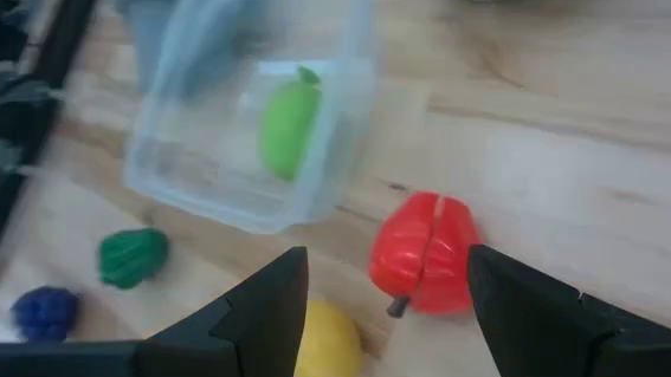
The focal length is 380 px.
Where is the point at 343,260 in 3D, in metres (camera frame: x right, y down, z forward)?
(0.006, 0.048, 0.255)

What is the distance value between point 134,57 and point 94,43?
0.364 ft

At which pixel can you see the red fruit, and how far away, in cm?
(423, 266), 17.7 cm

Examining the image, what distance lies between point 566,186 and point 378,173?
11.1 cm

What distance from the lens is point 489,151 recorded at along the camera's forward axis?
221 millimetres

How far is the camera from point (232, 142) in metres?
0.337

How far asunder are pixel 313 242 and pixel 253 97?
14.4cm

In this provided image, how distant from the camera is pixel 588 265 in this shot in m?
0.183

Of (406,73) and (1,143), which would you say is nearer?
(406,73)

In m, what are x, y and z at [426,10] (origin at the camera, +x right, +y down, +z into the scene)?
(0.064, -0.124, 0.266)

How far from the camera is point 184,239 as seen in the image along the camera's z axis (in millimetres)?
341

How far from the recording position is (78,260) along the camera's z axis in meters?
0.421

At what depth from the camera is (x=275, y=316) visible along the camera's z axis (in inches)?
2.97

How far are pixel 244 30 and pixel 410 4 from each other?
14.8 centimetres

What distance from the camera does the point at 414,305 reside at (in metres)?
0.192

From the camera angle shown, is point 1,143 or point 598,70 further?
point 1,143

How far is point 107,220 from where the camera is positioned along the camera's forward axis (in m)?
0.410

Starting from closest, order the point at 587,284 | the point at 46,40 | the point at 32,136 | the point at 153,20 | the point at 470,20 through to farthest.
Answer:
the point at 587,284 < the point at 470,20 < the point at 153,20 < the point at 32,136 < the point at 46,40
